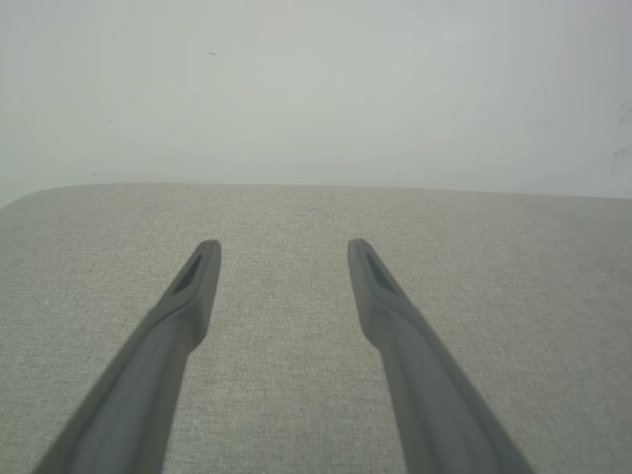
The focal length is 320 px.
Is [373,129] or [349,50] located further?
[373,129]

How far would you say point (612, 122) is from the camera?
655 millimetres

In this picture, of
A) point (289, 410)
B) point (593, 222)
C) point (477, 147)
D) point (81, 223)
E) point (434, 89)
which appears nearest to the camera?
point (289, 410)

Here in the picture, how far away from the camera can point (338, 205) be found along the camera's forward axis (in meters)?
0.424

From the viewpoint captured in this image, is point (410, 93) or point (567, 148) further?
point (567, 148)

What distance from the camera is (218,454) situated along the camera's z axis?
17.7 cm

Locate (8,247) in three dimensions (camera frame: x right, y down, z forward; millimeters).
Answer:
(-329, 12, 316)

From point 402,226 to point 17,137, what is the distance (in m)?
0.761

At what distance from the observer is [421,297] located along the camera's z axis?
0.934ft

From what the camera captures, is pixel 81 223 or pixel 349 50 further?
pixel 349 50

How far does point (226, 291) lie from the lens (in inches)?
10.82

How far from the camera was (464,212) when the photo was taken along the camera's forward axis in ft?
1.387

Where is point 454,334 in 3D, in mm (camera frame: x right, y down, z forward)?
(106, 75, 256)

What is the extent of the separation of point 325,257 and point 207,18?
462mm

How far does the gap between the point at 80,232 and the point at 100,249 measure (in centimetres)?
5.1

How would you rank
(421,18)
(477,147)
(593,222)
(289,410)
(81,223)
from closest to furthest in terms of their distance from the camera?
(289,410) < (81,223) < (593,222) < (421,18) < (477,147)

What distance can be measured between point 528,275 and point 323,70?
455mm

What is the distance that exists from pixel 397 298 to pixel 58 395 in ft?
0.757

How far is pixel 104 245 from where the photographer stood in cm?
32.0

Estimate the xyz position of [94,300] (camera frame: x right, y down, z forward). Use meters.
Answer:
(-0.186, 0.053, 0.258)

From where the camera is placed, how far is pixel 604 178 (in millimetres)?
732

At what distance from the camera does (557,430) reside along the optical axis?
8.11 inches

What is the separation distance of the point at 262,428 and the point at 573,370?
0.727ft
